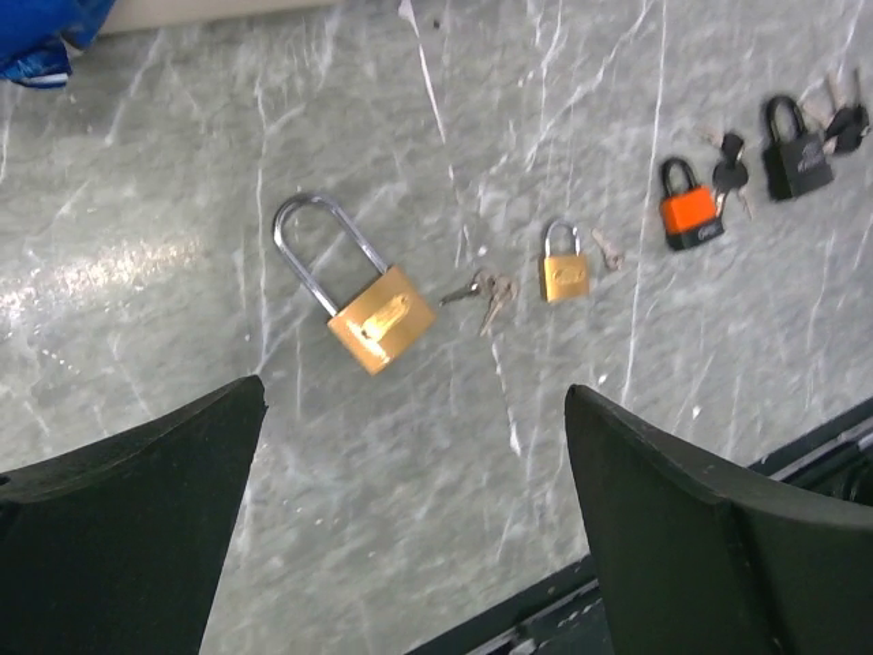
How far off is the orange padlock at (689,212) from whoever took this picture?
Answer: Approximately 41.3 centimetres.
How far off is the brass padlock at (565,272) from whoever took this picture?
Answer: Approximately 38.3 centimetres.
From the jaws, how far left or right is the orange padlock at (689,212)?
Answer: Close to 20.1 centimetres right.
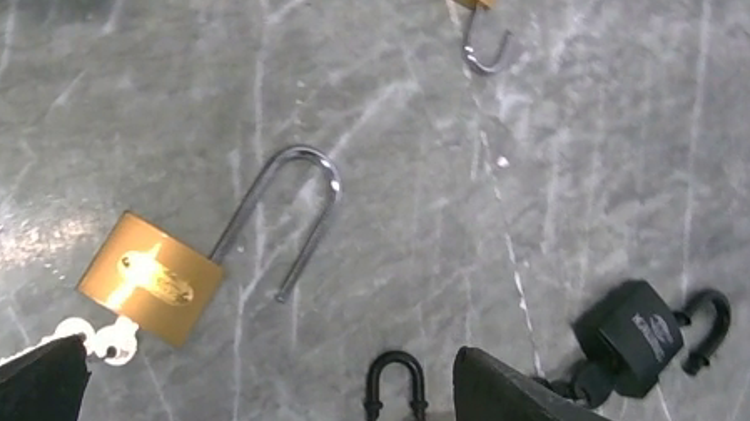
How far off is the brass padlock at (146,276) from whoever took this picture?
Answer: Approximately 31.1 centimetres.
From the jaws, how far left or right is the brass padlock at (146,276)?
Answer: Close to 6.6 centimetres left.
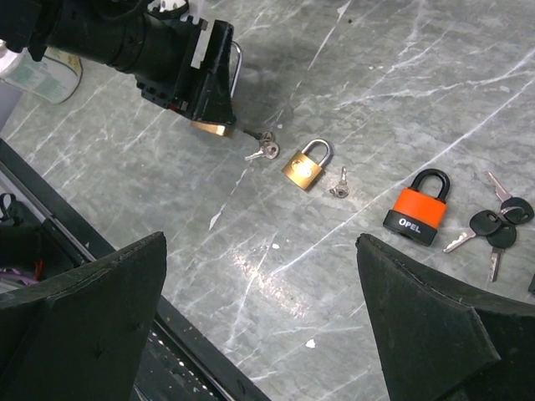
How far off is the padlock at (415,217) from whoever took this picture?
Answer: Approximately 30.0 centimetres.
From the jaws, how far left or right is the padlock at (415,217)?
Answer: Close to 13.4 centimetres right.
